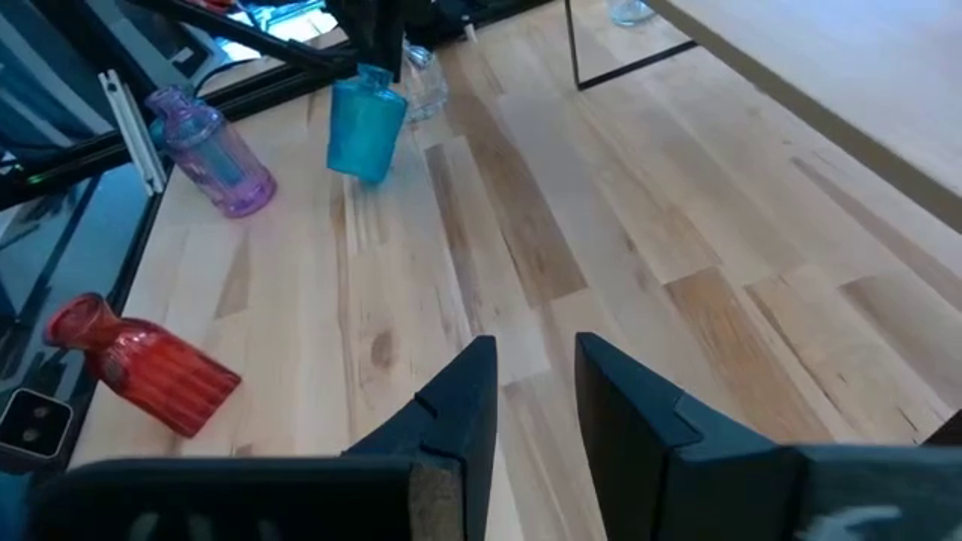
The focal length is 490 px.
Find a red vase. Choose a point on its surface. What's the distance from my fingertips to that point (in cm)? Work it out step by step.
Where the fingertips would meet: at (536, 354), depth ≈ 10.9 cm
Red vase: at (148, 365), depth ≈ 31.3 cm
Forward = object depth - fingertip depth = 31.3 - 10.9 = 20.4 cm
Right of the fingertips ≈ -23.2 cm
Down from the fingertips ≈ 4.3 cm
Straight-line distance = sqrt(forward^2 + right^2 + down^2) = sqrt(20.4^2 + (-23.2)^2 + 4.3^2) = 31.2 cm
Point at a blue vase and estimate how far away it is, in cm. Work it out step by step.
Position in the image: (369, 107)
Opposite edges: (347, 173), (379, 68)
Span in pixels = sqrt((379 - 347)^2 + (173 - 68)^2) = 110 px
True span ≈ 9.9 cm
Depth = focal length * true span / span in pixels = 490 * 9.9 / 110 = 44.1 cm
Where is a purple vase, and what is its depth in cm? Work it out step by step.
Position in the image: (208, 151)
Opposite edges: (184, 169), (232, 129)
Span in pixels = sqrt((232 - 184)^2 + (169 - 129)^2) = 62 px
True span ≈ 6.0 cm
Depth = focal length * true span / span in pixels = 490 * 6.0 / 62 = 47.4 cm
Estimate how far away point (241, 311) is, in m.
0.42
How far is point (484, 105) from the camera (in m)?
0.52
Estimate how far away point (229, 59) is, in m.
0.77
